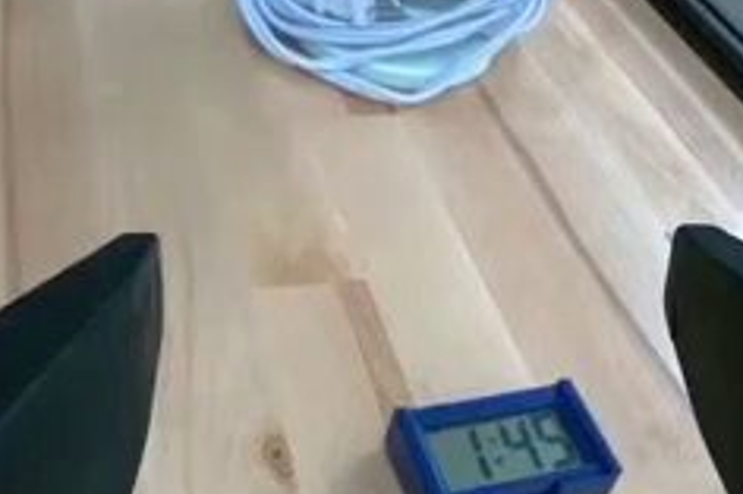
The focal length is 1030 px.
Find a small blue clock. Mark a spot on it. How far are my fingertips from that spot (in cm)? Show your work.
Where the fingertips would meet: at (443, 288), depth ~ 10.9 cm
Small blue clock: at (499, 460), depth ~ 30.2 cm
Forward = object depth - fingertip depth = 30.2 - 10.9 = 19.3 cm
Right of the fingertips ~ 3.5 cm
Down from the fingertips ~ 8.4 cm
Straight-line distance = sqrt(forward**2 + right**2 + down**2) = sqrt(19.3**2 + 3.5**2 + 8.4**2) = 21.3 cm
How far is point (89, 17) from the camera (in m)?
0.48
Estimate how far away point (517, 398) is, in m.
0.32
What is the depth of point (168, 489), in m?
0.29
